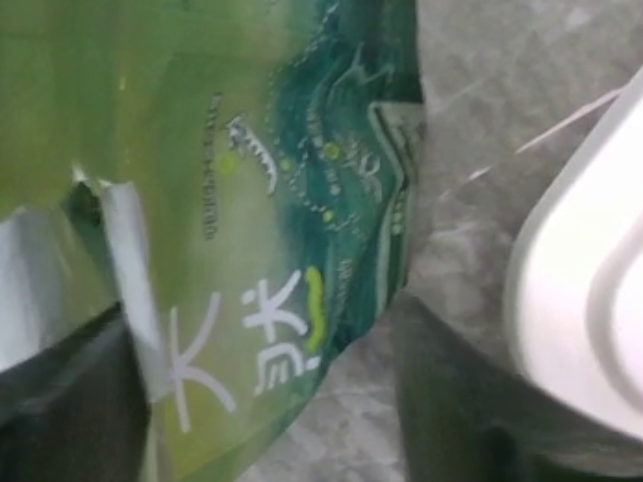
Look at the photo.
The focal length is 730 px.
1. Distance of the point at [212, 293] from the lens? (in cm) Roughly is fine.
18 cm
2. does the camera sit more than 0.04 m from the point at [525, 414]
yes
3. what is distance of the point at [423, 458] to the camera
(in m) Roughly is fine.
0.12 m
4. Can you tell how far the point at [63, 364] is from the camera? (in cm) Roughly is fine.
10 cm
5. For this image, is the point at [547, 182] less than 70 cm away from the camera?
yes
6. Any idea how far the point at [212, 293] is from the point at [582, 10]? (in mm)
235 mm
